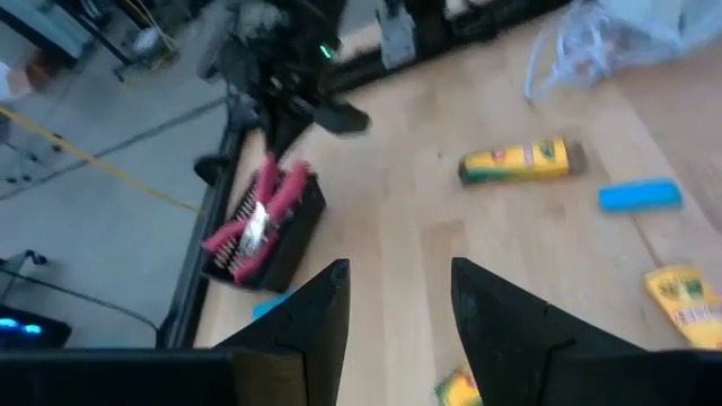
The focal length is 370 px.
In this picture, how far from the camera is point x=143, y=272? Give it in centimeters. 206.0 centimeters
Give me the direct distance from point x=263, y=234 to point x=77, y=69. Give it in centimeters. 647.0 centimeters
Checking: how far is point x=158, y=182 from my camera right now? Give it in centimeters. 257.7 centimeters
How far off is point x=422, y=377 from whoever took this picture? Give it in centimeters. 31.6 centimeters
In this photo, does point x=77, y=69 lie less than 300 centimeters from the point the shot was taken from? no
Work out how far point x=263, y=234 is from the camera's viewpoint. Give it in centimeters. 42.1 centimeters
